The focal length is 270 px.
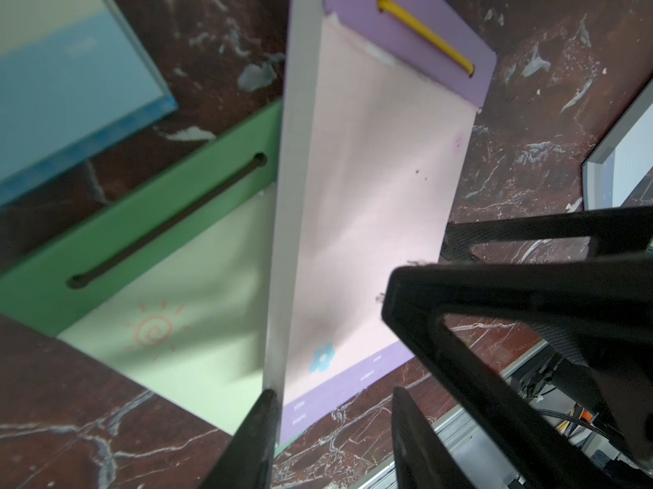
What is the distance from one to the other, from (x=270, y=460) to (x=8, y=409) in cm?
9.2

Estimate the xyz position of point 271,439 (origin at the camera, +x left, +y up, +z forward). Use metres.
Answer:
(0.017, -0.056, 0.085)

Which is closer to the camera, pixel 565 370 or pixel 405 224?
pixel 405 224

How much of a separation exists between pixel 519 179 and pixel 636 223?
0.298ft

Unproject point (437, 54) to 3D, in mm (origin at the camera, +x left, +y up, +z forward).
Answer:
(-37, 59, 90)

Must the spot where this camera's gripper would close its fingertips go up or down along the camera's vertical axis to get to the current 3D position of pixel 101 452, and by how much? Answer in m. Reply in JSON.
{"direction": "down", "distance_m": 0.033}

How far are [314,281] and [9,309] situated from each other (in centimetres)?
7.7

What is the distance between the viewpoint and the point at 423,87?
0.304ft

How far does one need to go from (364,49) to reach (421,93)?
0.098ft

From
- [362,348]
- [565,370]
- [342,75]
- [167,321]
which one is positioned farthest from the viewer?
[565,370]

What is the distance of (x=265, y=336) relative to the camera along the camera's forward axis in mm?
117

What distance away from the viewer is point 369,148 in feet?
0.282

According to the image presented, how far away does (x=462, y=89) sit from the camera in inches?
4.14

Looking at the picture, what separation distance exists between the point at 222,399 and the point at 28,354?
66 mm

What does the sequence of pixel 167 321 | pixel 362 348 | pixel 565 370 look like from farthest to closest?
pixel 565 370, pixel 362 348, pixel 167 321

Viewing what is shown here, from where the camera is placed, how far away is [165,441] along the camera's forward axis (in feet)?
0.433

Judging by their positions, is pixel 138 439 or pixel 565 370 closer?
pixel 138 439

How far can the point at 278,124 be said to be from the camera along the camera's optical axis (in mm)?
83

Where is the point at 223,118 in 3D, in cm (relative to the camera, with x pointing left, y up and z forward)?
(3.4, 3.9, 9.1)

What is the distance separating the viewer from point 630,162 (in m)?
0.233

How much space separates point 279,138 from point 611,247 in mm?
137

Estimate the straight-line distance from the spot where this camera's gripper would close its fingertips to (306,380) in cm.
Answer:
1.1

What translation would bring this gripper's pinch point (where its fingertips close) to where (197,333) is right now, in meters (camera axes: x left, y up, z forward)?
(0.049, 0.020, 0.005)

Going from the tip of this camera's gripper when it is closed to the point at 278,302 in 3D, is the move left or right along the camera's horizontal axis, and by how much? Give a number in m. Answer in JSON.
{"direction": "left", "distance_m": 0.018}

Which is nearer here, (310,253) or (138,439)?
(310,253)

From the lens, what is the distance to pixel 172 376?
0.340ft

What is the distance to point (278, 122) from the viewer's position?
3.25 inches
